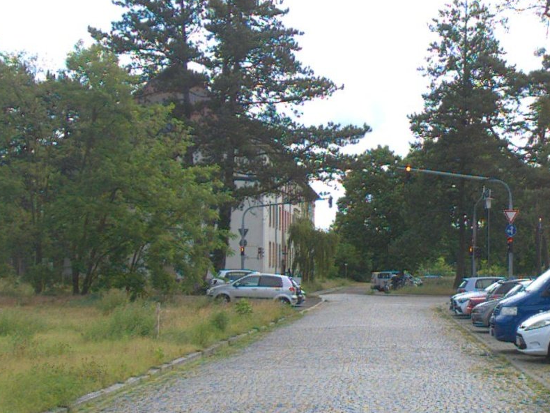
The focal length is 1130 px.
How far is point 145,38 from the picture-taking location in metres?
65.4

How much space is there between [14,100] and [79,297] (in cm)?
754

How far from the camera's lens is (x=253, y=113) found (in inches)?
2820

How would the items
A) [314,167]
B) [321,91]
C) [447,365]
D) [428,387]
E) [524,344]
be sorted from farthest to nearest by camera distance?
[321,91], [314,167], [524,344], [447,365], [428,387]

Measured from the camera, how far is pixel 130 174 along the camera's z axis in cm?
4475

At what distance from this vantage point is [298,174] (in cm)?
6444

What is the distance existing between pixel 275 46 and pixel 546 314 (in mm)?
48216

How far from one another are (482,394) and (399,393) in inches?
43.8

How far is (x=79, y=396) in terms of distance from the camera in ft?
46.4

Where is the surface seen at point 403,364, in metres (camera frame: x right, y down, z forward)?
(2.29, 2.71, 20.02)

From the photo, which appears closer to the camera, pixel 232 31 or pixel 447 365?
pixel 447 365

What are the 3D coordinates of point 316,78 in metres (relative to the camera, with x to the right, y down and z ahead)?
(2.71, -7.79, 72.63)

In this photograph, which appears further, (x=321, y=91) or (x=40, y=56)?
(x=321, y=91)

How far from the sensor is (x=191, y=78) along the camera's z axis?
63554 millimetres

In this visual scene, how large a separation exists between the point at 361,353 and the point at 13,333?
22.3 ft

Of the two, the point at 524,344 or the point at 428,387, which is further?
the point at 524,344

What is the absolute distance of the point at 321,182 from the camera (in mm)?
64847

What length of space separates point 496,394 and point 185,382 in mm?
4770

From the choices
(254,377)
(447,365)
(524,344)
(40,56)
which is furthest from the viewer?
(40,56)

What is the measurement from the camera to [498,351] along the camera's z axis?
949 inches

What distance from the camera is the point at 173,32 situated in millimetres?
69722

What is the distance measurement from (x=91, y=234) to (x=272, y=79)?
2664 cm

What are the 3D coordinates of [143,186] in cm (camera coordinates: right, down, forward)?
(-502, -72, 4463)
